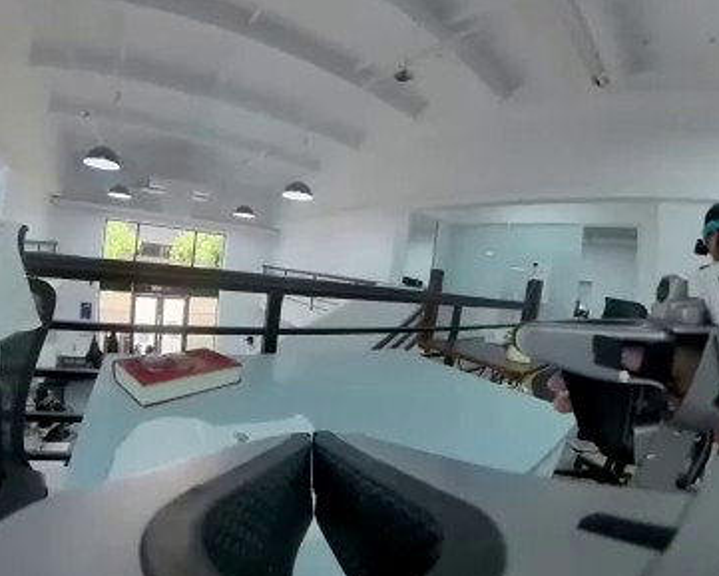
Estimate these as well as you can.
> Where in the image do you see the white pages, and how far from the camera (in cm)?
166,447, 38 centimeters
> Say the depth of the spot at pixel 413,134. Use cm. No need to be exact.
456 centimeters.
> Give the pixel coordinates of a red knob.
Red knob not visible.
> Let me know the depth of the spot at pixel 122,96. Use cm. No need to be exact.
314 centimeters.
